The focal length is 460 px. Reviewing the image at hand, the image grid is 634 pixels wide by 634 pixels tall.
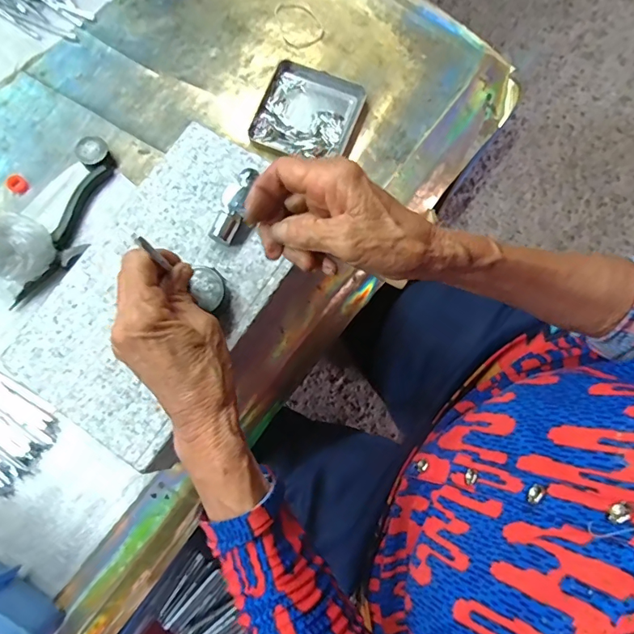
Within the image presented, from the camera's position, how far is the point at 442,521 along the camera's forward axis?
31.3cm

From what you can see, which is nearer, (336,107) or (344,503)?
(344,503)

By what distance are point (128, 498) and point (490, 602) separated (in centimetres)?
29.2

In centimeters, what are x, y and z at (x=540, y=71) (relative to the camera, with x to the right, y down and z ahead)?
(54.0, -59.2, 113.1)

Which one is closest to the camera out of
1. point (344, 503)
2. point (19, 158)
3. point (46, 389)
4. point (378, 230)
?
point (378, 230)

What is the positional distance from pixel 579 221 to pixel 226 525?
3.394 ft

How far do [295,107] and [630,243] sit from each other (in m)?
0.88

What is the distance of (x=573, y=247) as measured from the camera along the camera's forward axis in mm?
1013

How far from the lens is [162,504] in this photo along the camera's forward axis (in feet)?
1.30

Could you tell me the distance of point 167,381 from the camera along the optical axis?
10.27 inches

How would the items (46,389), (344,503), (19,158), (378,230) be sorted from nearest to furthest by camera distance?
(378,230) → (46,389) → (344,503) → (19,158)

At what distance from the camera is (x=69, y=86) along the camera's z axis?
0.48m

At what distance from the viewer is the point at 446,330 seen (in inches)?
18.13

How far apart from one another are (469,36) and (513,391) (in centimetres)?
38.5

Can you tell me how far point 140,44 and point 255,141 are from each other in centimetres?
17.7

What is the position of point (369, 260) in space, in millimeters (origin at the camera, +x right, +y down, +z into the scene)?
(31, -32, 267)

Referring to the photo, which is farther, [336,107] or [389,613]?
[336,107]

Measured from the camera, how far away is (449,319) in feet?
1.51

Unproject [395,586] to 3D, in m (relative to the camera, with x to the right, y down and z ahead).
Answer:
(0.063, 0.216, 0.362)

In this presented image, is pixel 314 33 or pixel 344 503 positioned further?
pixel 314 33

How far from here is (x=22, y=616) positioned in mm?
309

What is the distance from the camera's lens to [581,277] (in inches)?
12.10

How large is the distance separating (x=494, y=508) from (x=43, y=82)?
574 millimetres
